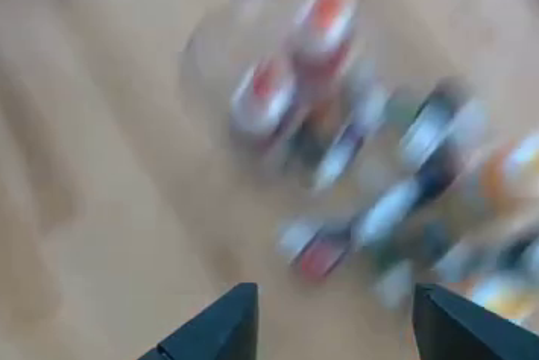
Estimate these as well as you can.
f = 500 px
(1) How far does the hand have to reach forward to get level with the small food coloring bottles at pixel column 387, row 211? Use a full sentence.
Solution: Counting only the direction the gripper points, the small food coloring bottles at pixel column 387, row 211 is ahead of the jaw tips by 10 inches.
